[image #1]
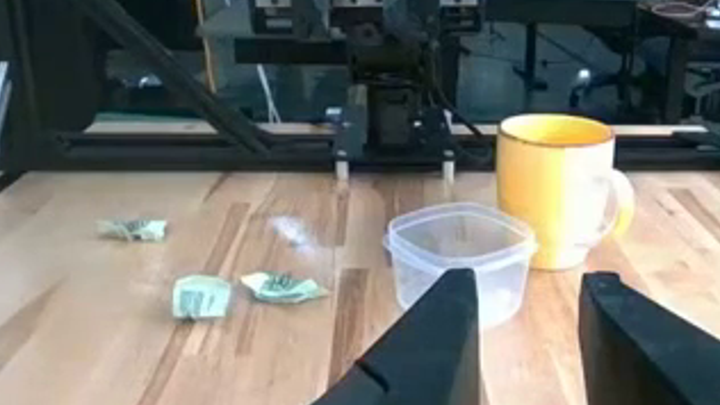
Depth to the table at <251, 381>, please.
about 42.5 centimeters
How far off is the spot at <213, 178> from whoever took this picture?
about 75.5 centimeters
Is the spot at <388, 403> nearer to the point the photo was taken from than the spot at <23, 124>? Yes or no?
yes
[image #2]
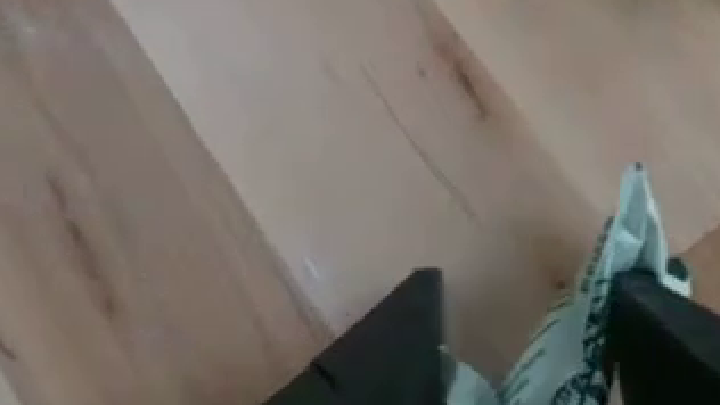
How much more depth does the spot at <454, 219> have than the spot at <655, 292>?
about 2.1 centimeters
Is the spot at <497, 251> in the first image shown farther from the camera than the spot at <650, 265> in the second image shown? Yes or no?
yes
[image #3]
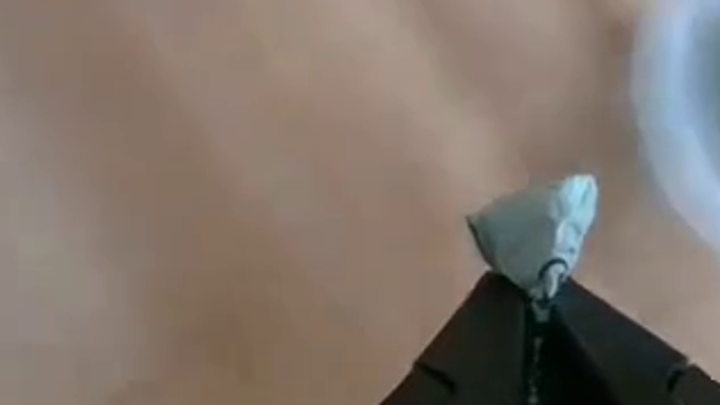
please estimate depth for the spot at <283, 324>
about 17.7 centimeters
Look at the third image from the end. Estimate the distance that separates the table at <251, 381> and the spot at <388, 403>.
about 37.0 centimeters
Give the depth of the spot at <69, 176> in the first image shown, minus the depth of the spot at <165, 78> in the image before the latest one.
63.1 centimeters
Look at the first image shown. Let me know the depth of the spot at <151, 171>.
about 77.3 centimeters
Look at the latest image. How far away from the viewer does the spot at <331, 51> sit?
about 18.8 centimeters
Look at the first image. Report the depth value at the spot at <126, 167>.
about 78.7 centimeters
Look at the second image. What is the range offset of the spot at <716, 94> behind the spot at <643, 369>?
about 2.2 centimeters
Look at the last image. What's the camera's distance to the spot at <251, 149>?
about 18.2 centimeters
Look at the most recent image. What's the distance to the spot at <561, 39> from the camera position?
about 19.8 centimeters
